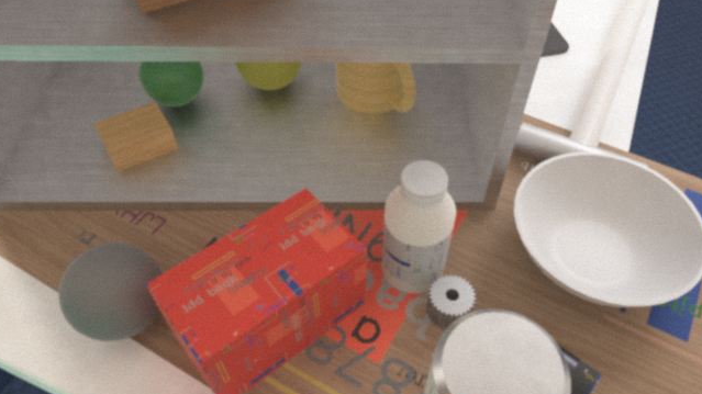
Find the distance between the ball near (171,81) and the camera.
It's 512 mm away.
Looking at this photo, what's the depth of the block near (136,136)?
Approximately 495 mm.
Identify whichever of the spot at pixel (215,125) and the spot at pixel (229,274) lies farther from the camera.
Farther: the spot at pixel (215,125)
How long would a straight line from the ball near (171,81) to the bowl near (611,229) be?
Around 395 mm.
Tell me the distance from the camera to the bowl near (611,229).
Approximately 466 mm.
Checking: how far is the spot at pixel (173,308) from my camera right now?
I'd say 347 mm.
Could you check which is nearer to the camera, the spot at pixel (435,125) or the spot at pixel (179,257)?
The spot at pixel (179,257), by the look of it.
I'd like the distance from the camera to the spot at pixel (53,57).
The depth is 367 mm.
